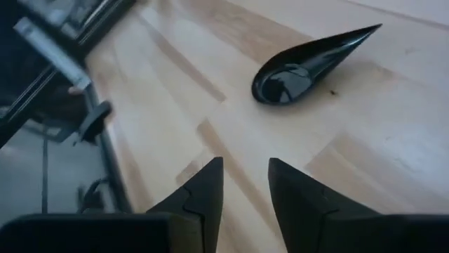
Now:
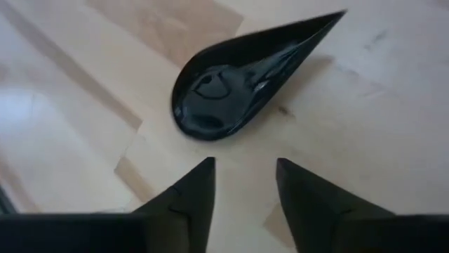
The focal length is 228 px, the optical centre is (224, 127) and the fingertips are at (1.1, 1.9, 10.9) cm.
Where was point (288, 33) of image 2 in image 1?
[334, 41]
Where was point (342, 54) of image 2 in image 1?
[381, 59]
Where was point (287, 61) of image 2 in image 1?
[333, 59]
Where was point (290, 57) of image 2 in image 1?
[335, 56]
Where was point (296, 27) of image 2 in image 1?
[339, 37]
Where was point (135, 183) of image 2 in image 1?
[211, 139]
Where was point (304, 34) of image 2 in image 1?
[345, 42]
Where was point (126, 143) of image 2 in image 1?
[210, 110]
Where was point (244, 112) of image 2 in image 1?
[304, 90]
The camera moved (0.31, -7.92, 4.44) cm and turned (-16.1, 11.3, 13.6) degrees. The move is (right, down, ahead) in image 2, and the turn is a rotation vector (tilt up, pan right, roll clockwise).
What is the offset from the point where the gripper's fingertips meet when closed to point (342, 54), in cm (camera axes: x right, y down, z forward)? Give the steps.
Same point in image 1: (381, 59)
Lens distortion: small
Corrected for the turn = (381, 59) rotated by (16.1, -11.3, -13.6) degrees = (312, -40)
Disparity in y = -40 - 54 = -94 px
Pixels from centre = -40 - 127 = -167 px
Depth = (focal length * move down - pixels from centre * move ahead) / disparity = (228 * (-7.92) - (-167) * 4.44) / (-94) = (-1805.76 - (-741.48)) / (-94) = -1064.28 / (-94) = 11.3 cm
Right of the camera = (x - centre x) * depth / focal length = (342 - 224) * 11.3 / 228 = 5.8 cm
Down from the camera = (y - centre y) * depth / focal length = (54 - 127) * 11.3 / 228 = -3.6 cm
From the fingertips = (right, down, depth) - fingertips = (5.8, -3.6, 11.3) - (1.1, 1.9, 10.9) = (4.7, -5.5, 0.4) cm
Between the fingers? no
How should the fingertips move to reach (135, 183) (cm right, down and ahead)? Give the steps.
Same point in image 1: (211, 139)
Lens distortion: small
Corrected for the turn = (211, 139) rotated by (16.1, -11.3, -13.6) degrees = (160, 82)
Disparity in y = 82 - 183 = -101 px
Pixels from centre = 82 - 127 = -45 px
Depth = (focal length * move down - pixels from centre * move ahead) / disparity = (228 * (-7.92) - (-45) * 4.44) / (-101) = (-1805.76 - (-199.8)) / (-101) = -1605.96 / (-101) = 15.9 cm
Right of the camera = (x - centre x) * depth / focal length = (135 - 224) * 15.9 / 228 = -6.2 cm
Down from the camera = (y - centre y) * depth / focal length = (183 - 127) * 15.9 / 228 = 3.9 cm
From the fingertips = (right, down, depth) - fingertips = (-6.2, 3.9, 15.9) - (1.1, 1.9, 10.9) = (-7.3, 2.0, 5.0) cm
Between the fingers? no
